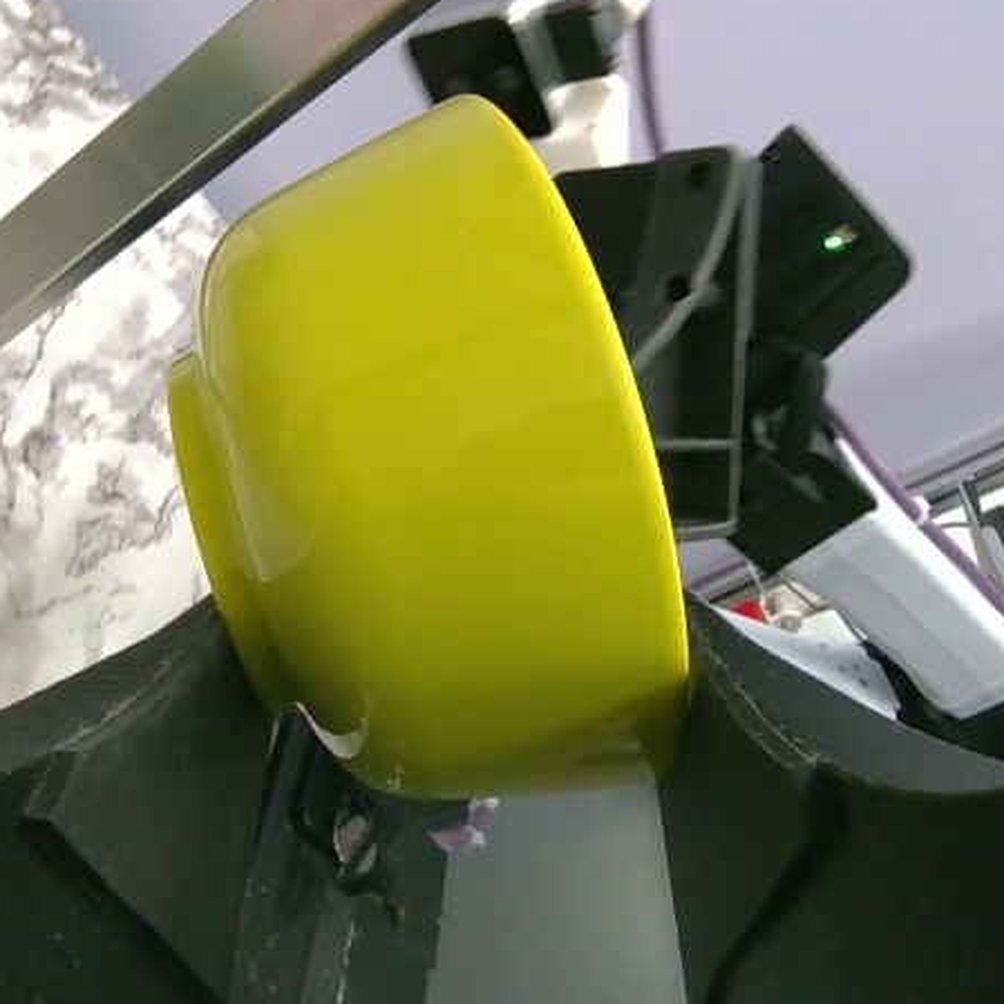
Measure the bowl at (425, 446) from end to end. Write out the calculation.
Actual size: about 8.2 cm
Edges: (330, 166), (513, 792)
Size in pixels = sqrt((513 - 330)^2 + (792 - 166)^2) = 652 px
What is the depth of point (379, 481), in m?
0.093
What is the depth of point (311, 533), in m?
0.097
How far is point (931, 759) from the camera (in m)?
0.071
